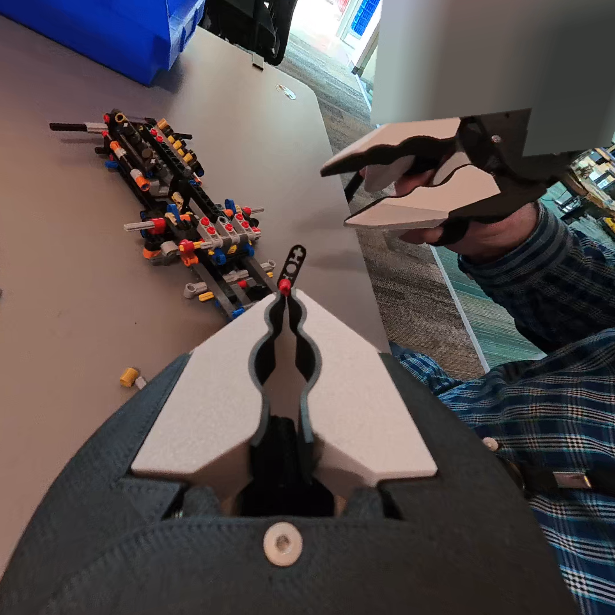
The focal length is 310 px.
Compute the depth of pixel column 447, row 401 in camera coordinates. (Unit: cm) Around 29.3 cm
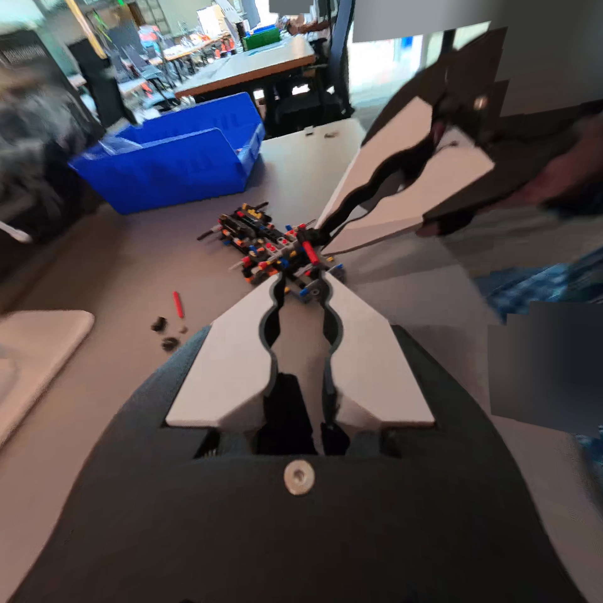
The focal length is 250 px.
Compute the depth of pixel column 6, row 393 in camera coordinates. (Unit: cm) Around 26.1 cm
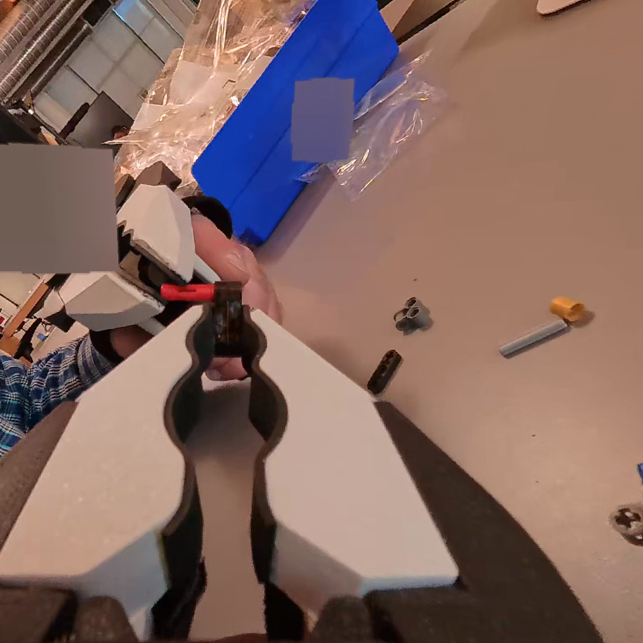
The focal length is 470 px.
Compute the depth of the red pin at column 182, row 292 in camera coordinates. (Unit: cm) Around 13.7 cm
